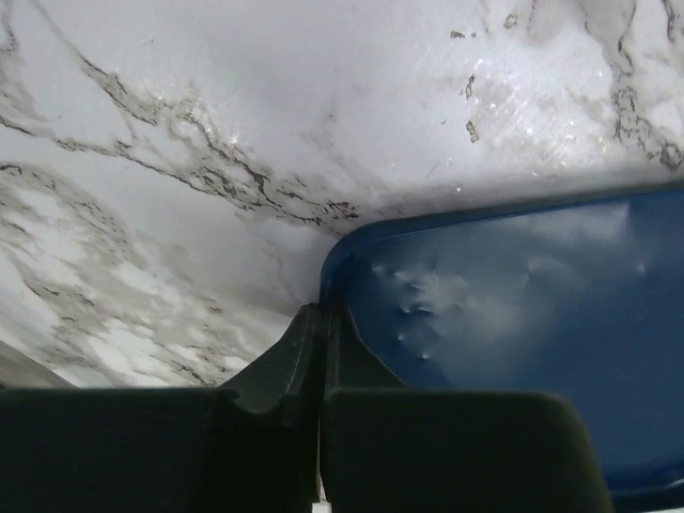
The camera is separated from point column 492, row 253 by 14 cm.
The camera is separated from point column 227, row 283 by 14 cm.
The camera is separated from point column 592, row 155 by 13 cm.
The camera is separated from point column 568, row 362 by 17 cm.
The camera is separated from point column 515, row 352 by 17 cm.
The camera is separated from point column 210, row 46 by 10 cm.
